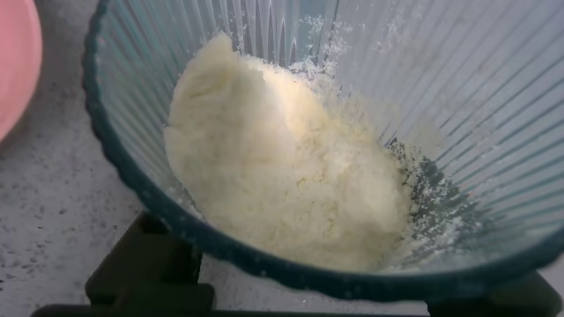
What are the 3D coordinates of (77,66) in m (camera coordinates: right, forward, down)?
(-0.130, 0.182, -0.061)

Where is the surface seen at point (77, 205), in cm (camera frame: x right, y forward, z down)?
(-11.9, 16.7, 2.6)

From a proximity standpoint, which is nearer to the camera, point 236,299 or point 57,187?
point 57,187

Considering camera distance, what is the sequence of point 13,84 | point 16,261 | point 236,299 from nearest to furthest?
point 13,84, point 16,261, point 236,299

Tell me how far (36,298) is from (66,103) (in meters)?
0.110

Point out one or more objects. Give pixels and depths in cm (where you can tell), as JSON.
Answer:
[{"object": "cup", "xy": [458, 97]}, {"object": "pink bowl", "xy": [13, 61], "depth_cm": 11.1}]

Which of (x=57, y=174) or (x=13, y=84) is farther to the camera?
(x=57, y=174)

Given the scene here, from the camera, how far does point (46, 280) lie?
15.2 cm

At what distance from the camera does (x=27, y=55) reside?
109mm

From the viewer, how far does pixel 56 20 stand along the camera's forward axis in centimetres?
17.9

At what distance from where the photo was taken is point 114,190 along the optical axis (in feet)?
0.595

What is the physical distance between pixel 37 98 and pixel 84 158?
4.2 cm

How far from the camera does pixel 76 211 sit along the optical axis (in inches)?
6.54

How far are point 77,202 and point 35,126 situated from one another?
0.049m

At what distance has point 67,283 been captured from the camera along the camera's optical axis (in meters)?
0.157

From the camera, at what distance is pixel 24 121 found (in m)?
0.159

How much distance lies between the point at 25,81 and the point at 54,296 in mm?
115

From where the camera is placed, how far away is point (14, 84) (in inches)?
4.22
